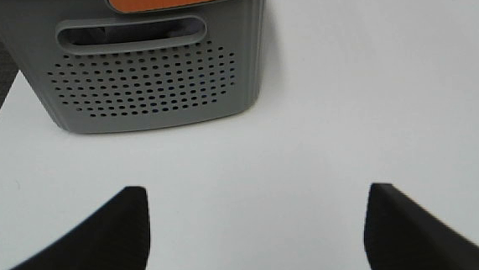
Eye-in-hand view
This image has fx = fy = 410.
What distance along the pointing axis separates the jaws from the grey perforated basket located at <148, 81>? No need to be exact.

Estimated 27 cm.

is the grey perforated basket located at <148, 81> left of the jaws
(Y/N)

Y

